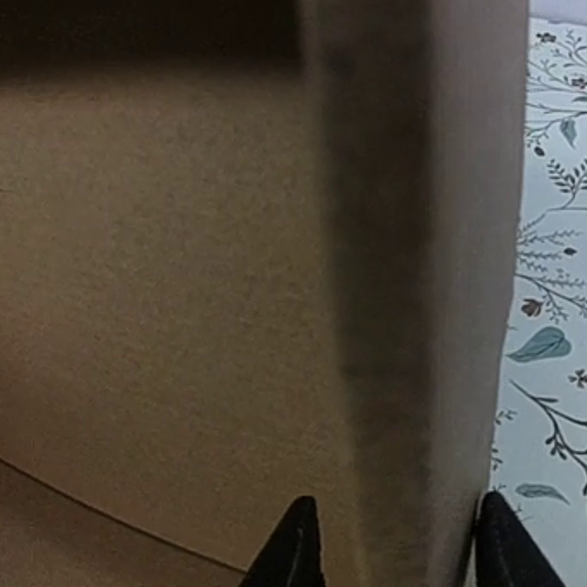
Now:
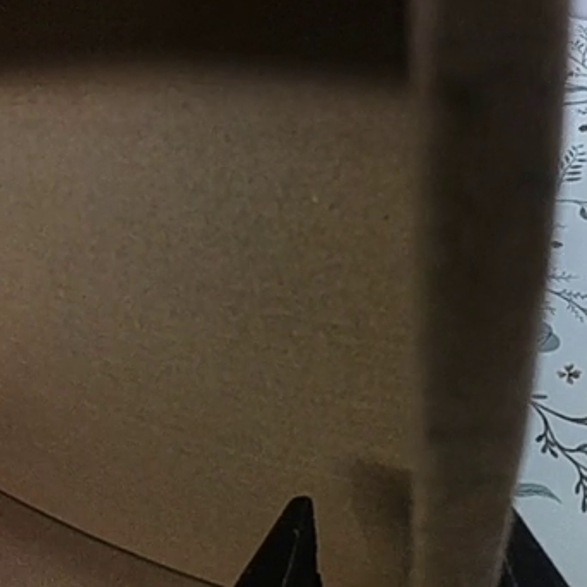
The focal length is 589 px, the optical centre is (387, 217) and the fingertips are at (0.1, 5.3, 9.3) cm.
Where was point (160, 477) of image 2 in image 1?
[180, 460]
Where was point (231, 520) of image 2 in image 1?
[248, 503]
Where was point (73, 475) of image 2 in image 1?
[97, 459]
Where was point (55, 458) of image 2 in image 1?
[81, 443]
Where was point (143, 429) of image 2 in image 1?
[164, 413]
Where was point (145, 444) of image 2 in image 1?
[166, 428]
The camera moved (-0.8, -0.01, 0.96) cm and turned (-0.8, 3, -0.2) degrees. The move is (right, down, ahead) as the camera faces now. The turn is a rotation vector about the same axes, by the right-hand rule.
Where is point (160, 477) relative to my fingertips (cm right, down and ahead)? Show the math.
In image 1: (180, 460)
Lens distortion: too large to triangulate
Depth ~ 14.4 cm
Right of the camera ~ -6.3 cm
Down from the camera ~ 7.2 cm
From the fingertips = (right, down, depth) - fingertips = (-6.3, 7.2, 14.4) - (0.1, 5.3, 9.3) = (-6.4, 1.9, 5.1) cm
Between the fingers? no
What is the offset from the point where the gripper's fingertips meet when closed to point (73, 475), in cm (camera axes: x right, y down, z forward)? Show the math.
In image 1: (97, 459)
Lens distortion: too large to triangulate
Depth ~ 15.6 cm
Right of the camera ~ -10.0 cm
Down from the camera ~ 8.2 cm
From the fingertips = (right, down, depth) - fingertips = (-10.0, 8.2, 15.6) - (0.1, 5.3, 9.3) = (-10.1, 2.9, 6.3) cm
Between the fingers? no
